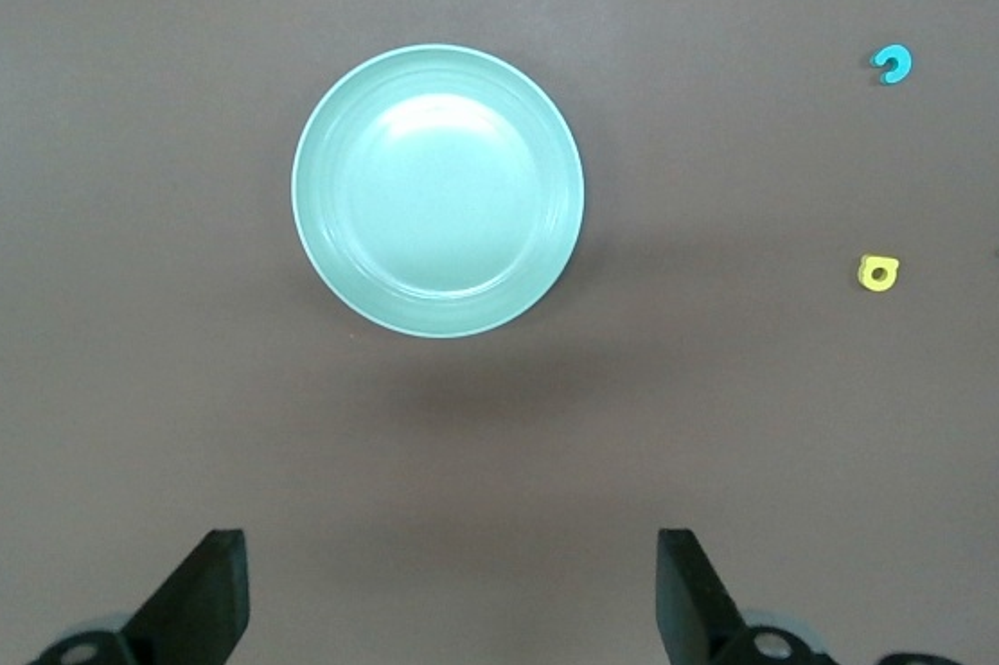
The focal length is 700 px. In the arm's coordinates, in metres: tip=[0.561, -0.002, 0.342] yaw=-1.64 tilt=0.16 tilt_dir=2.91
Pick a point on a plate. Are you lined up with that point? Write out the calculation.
Plate: at (439, 178)
Where the gripper would land: (495, 251)
Error right in the image ≈ -0.038 m
Error up in the image ≈ 0.053 m
Image right, in the arm's axes = (cos(yaw), sin(yaw)) = (cos(-1.64), sin(-1.64)) = (-0.069, -0.998)
Image up, in the arm's axes = (-sin(yaw), cos(yaw)) = (0.998, -0.069)
Move = error right × image right + error up × image up = -0.038 × (-0.069, -0.998) + 0.053 × (0.998, -0.069) = (0.056, 0.034) m
Target = tip + move = (0.561, -0.002) + (0.056, 0.034) = (0.617, 0.032) m
Length of the move = √(0.056² + 0.034²) = 0.066 m
Lined up (within 0.02 m)? 0.066 ≥ 0.02, so no
